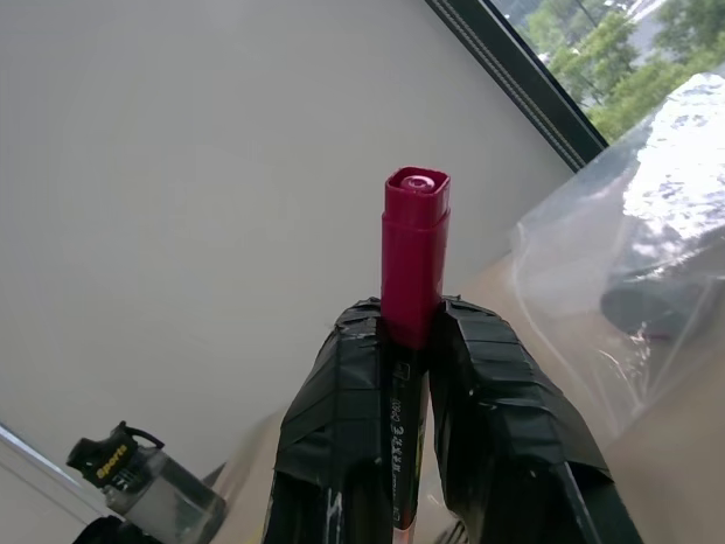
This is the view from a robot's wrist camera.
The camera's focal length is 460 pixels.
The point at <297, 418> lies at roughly 0.06 metres from the camera.
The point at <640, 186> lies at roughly 0.27 metres from the camera.
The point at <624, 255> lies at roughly 0.25 metres from the camera.
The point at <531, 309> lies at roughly 0.37 metres from the camera.
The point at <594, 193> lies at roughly 0.30 metres from the camera.
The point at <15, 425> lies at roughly 0.95 metres from the camera.
